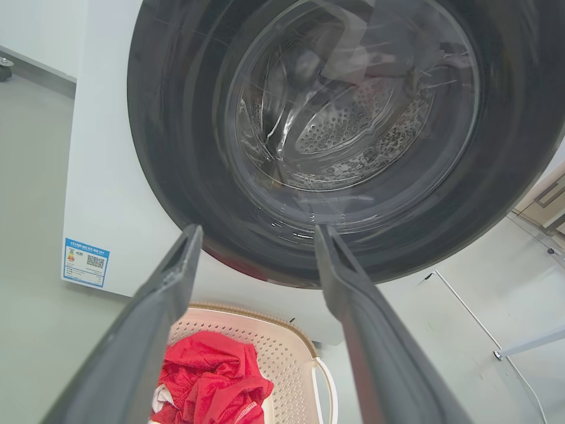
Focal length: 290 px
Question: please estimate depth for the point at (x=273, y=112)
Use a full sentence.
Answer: Seen from the camera, the point at (x=273, y=112) lies at a depth of 35.1 cm.

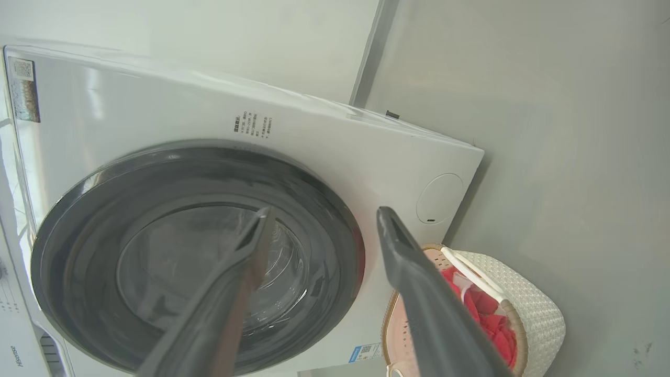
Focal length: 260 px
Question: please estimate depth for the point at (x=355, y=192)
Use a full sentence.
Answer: Seen from the camera, the point at (x=355, y=192) lies at a depth of 44.5 cm.

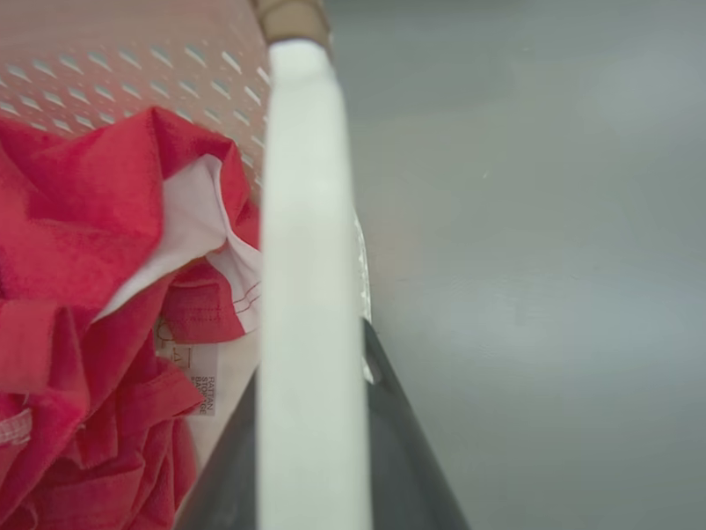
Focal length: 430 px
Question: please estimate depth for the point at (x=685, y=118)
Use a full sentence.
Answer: Seen from the camera, the point at (x=685, y=118) lies at a depth of 34.6 cm.

